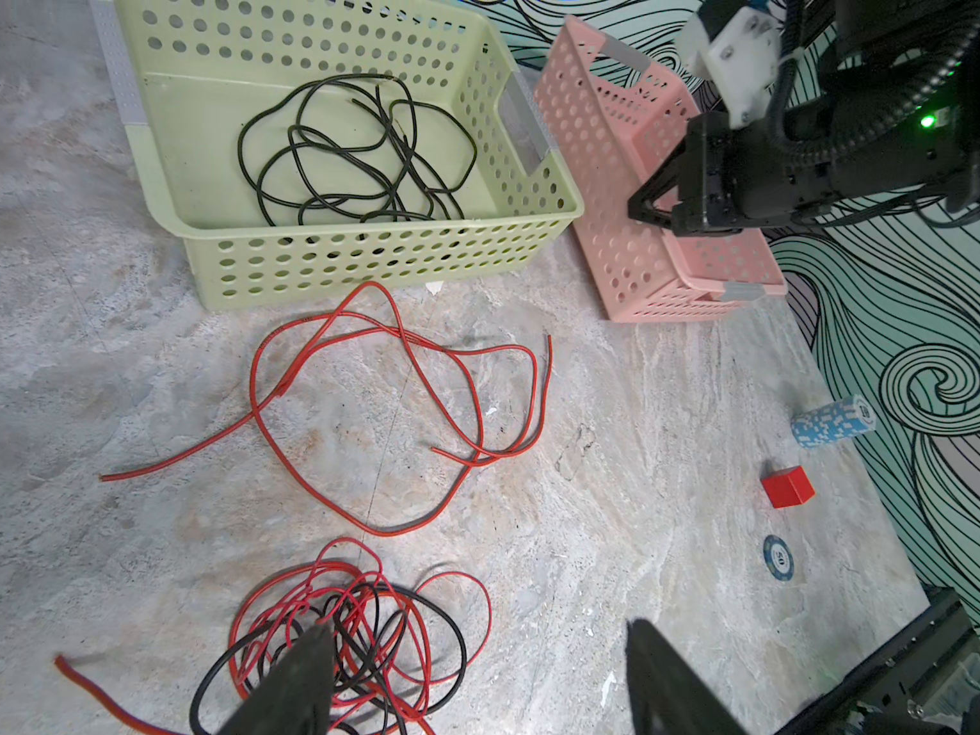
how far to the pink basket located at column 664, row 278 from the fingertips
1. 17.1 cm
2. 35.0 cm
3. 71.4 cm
2
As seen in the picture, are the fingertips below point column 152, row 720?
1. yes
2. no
2
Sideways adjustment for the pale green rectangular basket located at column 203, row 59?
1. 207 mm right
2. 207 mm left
2
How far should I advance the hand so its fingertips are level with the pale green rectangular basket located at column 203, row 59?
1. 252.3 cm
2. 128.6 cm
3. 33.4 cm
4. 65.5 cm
3
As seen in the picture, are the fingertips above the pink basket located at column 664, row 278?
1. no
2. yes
1
